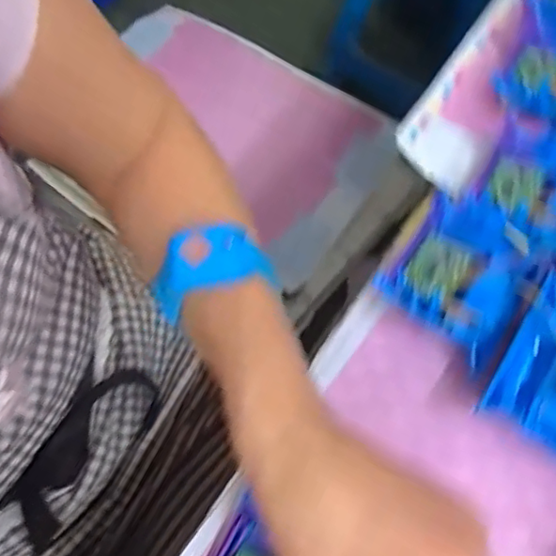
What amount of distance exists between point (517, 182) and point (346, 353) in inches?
6.24

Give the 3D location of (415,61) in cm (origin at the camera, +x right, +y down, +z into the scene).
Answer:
(27.3, -43.0, 119.5)

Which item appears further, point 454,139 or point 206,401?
point 206,401

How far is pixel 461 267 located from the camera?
14.09 inches

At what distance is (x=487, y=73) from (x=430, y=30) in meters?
0.777

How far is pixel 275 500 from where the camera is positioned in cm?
22.8

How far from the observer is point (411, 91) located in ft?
4.062

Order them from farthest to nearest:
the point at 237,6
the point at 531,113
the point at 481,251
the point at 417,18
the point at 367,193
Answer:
the point at 237,6 → the point at 417,18 → the point at 367,193 → the point at 531,113 → the point at 481,251

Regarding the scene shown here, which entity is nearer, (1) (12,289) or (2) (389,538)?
(2) (389,538)

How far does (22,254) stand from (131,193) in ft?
0.275

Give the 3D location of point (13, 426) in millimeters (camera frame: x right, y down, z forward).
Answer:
(-150, 85, 339)

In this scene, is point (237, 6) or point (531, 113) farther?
point (237, 6)

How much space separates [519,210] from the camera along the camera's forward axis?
368 millimetres

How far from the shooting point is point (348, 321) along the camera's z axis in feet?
1.166

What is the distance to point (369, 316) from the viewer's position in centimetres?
35.3

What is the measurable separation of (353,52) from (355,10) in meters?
0.083

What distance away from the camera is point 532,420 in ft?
1.070

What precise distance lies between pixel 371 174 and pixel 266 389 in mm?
726

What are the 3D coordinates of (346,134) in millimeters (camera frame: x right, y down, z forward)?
(107, -225, 943)

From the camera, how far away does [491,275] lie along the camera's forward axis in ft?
1.142

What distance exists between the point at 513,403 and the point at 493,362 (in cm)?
2.4

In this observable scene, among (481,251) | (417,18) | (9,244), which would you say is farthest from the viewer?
(417,18)

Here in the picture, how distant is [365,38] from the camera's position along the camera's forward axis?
1234mm
